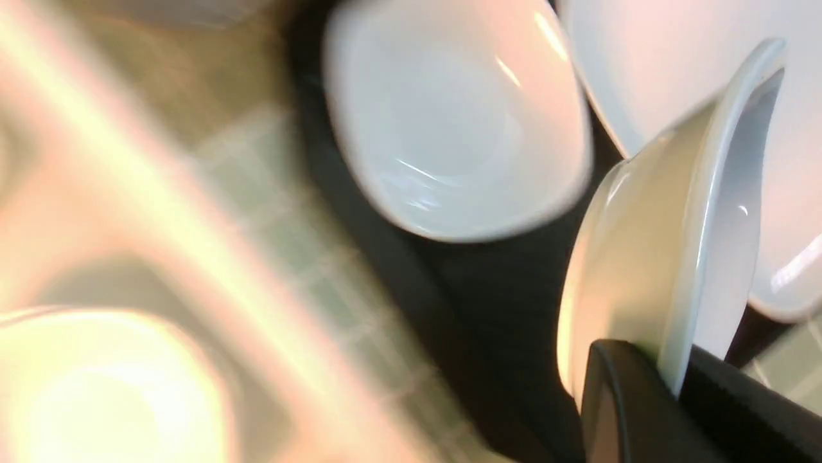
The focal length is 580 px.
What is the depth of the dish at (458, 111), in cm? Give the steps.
Real size ~ 14.2 cm
Edge pixels: (332, 120), (588, 120)
Size in pixels = 588 - 332 = 256 px
Depth = focal length * real size / size in pixels = 580 * 14.2 / 256 = 32.2 cm
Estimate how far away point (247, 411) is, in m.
0.306
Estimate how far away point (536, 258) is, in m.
0.337
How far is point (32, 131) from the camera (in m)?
0.281
